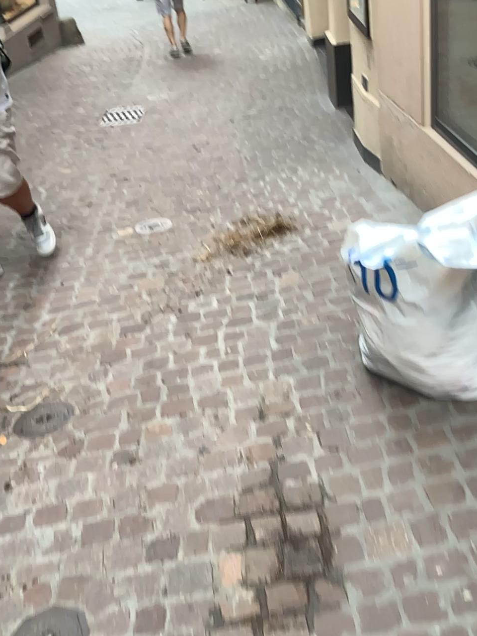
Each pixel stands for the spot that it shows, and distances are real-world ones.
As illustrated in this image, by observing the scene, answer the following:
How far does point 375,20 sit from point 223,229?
1.33 m

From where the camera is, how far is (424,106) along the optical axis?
3672 millimetres

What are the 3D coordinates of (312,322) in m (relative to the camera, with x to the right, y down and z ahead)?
(0.29, 0.02, 3.14)

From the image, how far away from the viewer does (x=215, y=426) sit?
8.61 feet

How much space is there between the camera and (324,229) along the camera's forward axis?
159 inches

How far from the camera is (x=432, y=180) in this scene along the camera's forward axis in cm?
369

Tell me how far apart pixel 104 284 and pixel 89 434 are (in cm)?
129

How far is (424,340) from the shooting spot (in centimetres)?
226

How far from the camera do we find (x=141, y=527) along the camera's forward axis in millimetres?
2258

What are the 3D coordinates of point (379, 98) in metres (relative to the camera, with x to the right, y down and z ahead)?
(0.72, -1.11, 3.94)

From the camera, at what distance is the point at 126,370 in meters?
3.06

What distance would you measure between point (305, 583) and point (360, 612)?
0.16 m

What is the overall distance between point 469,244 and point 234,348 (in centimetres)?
122

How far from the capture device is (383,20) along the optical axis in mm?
3636

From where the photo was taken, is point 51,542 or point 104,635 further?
point 51,542

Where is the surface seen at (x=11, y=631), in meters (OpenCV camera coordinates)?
(-0.55, 0.76, 2.02)

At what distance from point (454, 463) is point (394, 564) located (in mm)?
405

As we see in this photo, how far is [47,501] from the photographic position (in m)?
2.43

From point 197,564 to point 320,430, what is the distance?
2.02 feet
